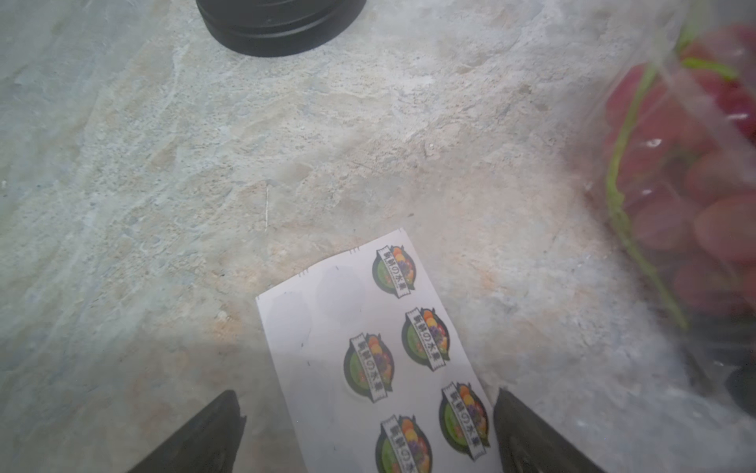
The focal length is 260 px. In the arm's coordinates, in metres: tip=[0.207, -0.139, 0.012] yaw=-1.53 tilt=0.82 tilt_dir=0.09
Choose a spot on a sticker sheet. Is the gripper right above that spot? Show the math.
Sticker sheet: at (294, 323)
Spot straight below the gripper: (368, 394)
Offset right in the image ≈ -0.032 m
Offset up in the image ≈ 0.025 m
Image right, in the arm's axes = (cos(yaw), sin(yaw)) = (cos(-1.53), sin(-1.53)) = (0.041, -0.999)
Image up, in the arm's axes = (-sin(yaw), cos(yaw)) = (0.999, 0.041)
Move = offset right · image right + offset up · image up = -0.032 · (0.041, -0.999) + 0.025 · (0.999, 0.041) = (0.024, 0.033) m
Goal = tip + move = (0.207, -0.139) + (0.024, 0.033) = (0.231, -0.106) m
Distance to move = √(0.024² + 0.033²) = 0.041 m
Lined up (within 0.02 m)? 0.041 ≥ 0.02, so no
